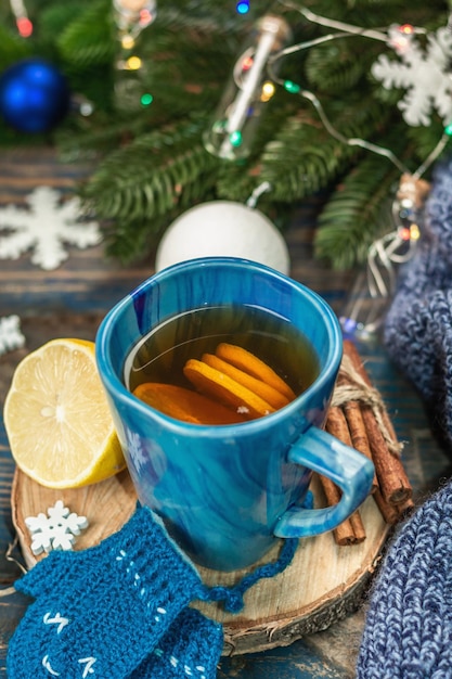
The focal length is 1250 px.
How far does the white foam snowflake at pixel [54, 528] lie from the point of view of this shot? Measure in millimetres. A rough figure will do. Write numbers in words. Four hundred ninety-six millimetres
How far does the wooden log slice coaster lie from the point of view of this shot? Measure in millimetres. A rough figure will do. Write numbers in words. Four hundred eighty millimetres
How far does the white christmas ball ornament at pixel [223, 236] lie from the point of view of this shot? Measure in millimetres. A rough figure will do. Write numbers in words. Five hundred seventy-one millimetres
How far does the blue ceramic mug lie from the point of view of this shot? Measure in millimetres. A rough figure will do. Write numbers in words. Four hundred twenty-seven millimetres
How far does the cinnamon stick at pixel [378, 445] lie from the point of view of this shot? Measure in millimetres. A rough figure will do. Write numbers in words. Five hundred twenty millimetres
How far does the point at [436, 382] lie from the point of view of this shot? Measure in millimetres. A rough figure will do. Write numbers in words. Five hundred fifty-three millimetres
